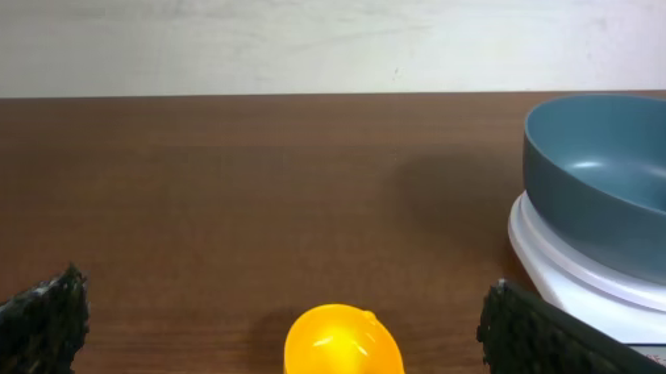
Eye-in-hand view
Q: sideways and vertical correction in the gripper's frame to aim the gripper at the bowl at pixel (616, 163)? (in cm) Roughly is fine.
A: To center the bowl at pixel (616, 163) on the tool axis, the gripper moves 27 cm to the right and 9 cm down.
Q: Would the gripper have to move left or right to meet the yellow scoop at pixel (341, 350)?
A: Right.
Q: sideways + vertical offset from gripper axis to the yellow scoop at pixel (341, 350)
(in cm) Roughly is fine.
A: It's 3 cm to the right and 15 cm down in the gripper's frame.
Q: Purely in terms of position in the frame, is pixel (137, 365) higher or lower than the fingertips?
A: Pixel (137, 365) is lower in the frame.
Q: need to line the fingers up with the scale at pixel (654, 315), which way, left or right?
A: Confirmed: right.
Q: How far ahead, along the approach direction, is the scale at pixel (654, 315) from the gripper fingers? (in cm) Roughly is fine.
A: I'd say 12 cm.
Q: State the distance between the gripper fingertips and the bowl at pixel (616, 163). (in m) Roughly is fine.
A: 0.37 m, roughly.
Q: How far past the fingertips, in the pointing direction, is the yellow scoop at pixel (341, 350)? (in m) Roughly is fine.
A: About 0.11 m, forward only.
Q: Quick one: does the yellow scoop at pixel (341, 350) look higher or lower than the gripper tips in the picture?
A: The yellow scoop at pixel (341, 350) is lower in the picture.
